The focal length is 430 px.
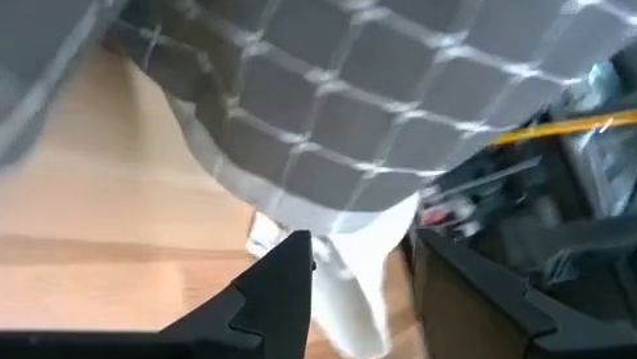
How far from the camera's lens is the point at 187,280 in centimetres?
24.7

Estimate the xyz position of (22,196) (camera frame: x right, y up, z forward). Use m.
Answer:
(-0.127, -0.007, 0.179)

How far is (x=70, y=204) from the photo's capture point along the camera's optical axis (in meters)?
0.196

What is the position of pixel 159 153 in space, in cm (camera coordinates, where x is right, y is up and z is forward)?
(-9.9, 1.6, 26.2)

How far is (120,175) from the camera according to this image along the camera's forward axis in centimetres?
22.9

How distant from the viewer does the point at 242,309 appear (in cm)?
6.4

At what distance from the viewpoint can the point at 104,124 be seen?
0.230 m

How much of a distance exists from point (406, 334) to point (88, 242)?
1.277 feet

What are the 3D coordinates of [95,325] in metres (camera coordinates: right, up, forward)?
(-0.100, -0.066, 0.189)

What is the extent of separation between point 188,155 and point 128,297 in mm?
109

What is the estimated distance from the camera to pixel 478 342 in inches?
2.71

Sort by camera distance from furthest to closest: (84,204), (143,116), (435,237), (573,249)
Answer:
1. (573,249)
2. (143,116)
3. (84,204)
4. (435,237)

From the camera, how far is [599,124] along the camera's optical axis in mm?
875

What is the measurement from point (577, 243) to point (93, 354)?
562mm

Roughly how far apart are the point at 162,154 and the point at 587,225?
0.484m

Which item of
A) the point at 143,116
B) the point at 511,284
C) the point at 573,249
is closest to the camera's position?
the point at 511,284

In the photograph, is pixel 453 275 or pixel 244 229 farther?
pixel 244 229

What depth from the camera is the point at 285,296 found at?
71mm

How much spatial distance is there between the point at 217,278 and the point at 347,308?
0.108m

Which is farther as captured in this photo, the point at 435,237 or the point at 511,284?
the point at 435,237

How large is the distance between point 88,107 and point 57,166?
4.3 cm

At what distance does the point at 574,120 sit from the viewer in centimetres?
87.0

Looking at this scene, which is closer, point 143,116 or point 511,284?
point 511,284
